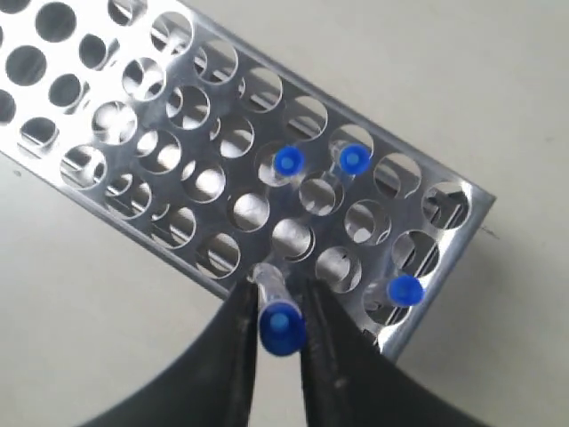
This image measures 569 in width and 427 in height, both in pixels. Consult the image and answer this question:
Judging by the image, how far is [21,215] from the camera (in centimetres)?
29.5

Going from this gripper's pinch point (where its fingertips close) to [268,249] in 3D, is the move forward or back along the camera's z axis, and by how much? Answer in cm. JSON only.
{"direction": "forward", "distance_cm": 8.8}

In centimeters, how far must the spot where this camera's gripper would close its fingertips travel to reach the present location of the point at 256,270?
8.5

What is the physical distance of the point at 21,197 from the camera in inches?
11.64

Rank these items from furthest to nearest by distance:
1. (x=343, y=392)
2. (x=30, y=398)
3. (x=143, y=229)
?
(x=30, y=398) > (x=143, y=229) > (x=343, y=392)

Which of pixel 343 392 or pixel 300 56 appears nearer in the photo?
pixel 343 392

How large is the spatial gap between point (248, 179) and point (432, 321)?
0.533ft

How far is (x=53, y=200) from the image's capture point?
295 millimetres

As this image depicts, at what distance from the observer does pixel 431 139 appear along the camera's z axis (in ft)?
0.971

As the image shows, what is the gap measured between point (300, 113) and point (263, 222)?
5.6cm

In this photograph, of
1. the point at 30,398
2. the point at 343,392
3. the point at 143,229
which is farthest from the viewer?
the point at 30,398

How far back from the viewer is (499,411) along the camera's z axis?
279 millimetres

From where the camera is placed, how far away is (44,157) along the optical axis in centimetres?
21.1

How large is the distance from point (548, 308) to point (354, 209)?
167 millimetres

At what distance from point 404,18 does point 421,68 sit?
37 millimetres

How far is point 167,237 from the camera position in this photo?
0.692 ft

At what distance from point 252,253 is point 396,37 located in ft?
0.617

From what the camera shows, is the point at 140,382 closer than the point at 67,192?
No

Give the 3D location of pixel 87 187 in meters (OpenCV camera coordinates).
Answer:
(-0.095, -0.004, 0.213)

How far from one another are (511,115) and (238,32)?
0.193m

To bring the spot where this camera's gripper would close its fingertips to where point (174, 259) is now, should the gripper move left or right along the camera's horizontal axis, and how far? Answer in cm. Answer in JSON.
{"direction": "left", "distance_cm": 5.1}

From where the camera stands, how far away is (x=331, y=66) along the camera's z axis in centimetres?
30.1

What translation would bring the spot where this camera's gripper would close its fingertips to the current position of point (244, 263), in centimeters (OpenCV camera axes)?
(-1.8, 0.0, 8.8)

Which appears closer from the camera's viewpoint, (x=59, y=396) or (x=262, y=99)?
(x=262, y=99)

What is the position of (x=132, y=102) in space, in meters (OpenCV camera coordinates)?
(-0.074, -0.045, 0.214)

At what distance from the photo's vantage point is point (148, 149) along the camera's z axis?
21.5 cm

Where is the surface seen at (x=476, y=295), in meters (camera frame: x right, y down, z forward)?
(0.125, 0.065, 0.286)
